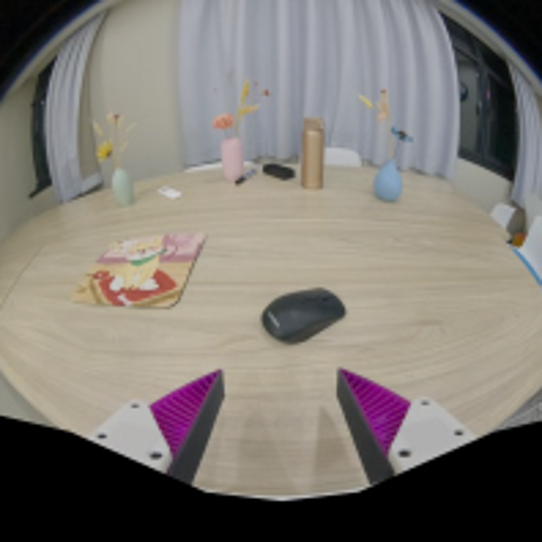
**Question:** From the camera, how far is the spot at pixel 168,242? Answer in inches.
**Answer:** Around 18.2 in.

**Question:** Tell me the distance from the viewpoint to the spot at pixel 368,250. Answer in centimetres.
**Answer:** The depth is 42.3 cm.

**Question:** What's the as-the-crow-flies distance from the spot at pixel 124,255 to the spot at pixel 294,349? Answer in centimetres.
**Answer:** Roughly 39.6 cm in a straight line.

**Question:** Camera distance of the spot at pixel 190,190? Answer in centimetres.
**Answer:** 71.8 cm or so.

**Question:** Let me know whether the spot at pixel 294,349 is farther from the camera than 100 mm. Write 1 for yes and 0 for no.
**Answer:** 1

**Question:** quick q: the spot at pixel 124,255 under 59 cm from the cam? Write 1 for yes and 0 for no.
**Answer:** 1

